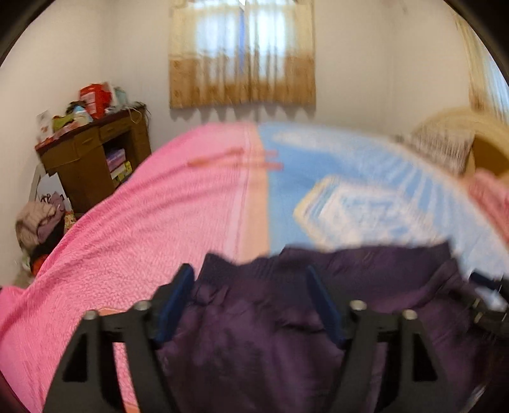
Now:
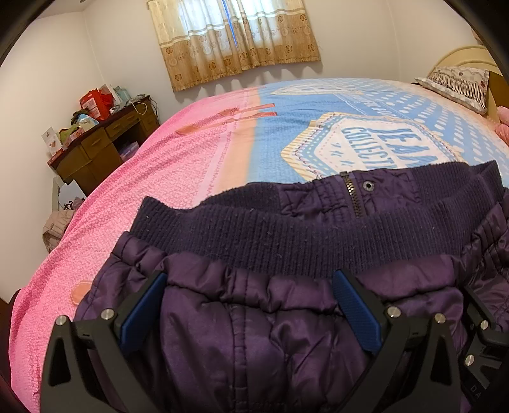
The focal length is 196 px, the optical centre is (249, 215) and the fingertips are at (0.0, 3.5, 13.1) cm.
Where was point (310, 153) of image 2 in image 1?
[317, 215]
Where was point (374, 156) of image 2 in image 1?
[365, 222]
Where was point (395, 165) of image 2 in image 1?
[380, 231]
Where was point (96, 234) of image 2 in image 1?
[116, 258]
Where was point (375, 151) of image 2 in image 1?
[366, 217]
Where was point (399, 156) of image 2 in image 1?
[383, 223]
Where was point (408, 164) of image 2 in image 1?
[389, 231]
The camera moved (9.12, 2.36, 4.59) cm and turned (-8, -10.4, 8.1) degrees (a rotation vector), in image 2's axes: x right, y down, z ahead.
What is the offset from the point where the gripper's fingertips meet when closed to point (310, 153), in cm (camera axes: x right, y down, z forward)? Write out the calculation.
In image 1: (317, 215)
Lens distortion: small
Without the rotation = (317, 215) rotated by (8, 10.4, -8.1) degrees = (358, 173)
Disparity in x = 358 - 310 = 48 px
Pixels from centre = 358 - 249 = 109 px
Depth = (focal length × move right - pixels from centre × move ahead) / disparity = (196 × 9.12 - 109 × 4.59) / 48 = (1787.52 - 500.31) / 48 = 1287.21 / 48 = 26.8 cm
Right of the camera ≈ 8.9 cm
Down from the camera ≈ -9.2 cm
Offset = (right, down, depth) - fingertips = (8.9, -9.2, 26.8) - (0.0, 3.5, 13.1) = (8.9, -12.7, 13.7) cm
Between the fingers? no
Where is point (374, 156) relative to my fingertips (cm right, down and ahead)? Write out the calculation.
In image 1: (365, 222)
Lens distortion: significant, but it mostly cancels in the depth
Without the rotation = (365, 222) rotated by (8, 10.4, -8.1) degrees = (419, 172)
Disparity in x = 419 - 374 = 45 px
Pixels from centre = 419 - 249 = 170 px
Depth = (focal length × move right - pixels from centre × move ahead) / disparity = (196 × 9.12 - 170 × 4.59) / 45 = (1787.52 - 780.3) / 45 = 1007.22 / 45 = 22.4 cm
Right of the camera ≈ 17.5 cm
Down from the camera ≈ -8.3 cm
Offset = (right, down, depth) - fingertips = (17.5, -8.3, 22.4) - (0.0, 3.5, 13.1) = (17.5, -11.8, 9.3) cm
Between the fingers? no
